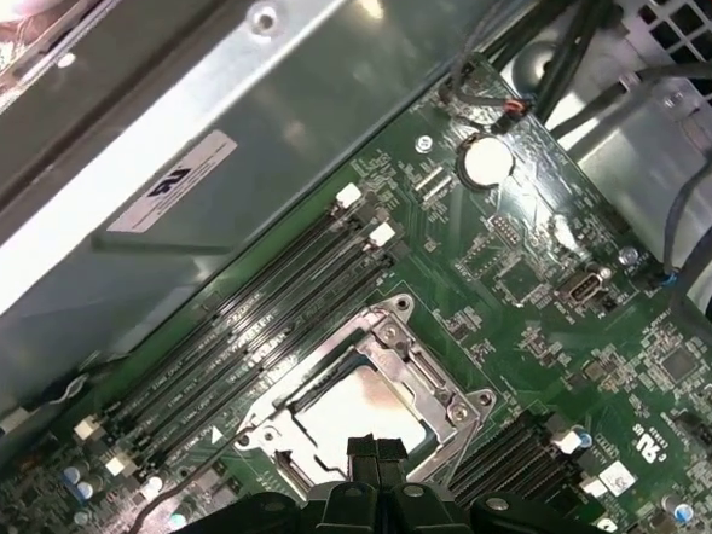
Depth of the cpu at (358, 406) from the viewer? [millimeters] Around 206 mm.
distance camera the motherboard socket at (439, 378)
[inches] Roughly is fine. Around 8 in.
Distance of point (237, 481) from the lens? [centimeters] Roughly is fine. Around 22 cm.
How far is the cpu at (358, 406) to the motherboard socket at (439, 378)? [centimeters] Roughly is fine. Around 4 cm.
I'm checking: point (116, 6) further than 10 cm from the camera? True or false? False.
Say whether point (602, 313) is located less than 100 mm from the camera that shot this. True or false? False.
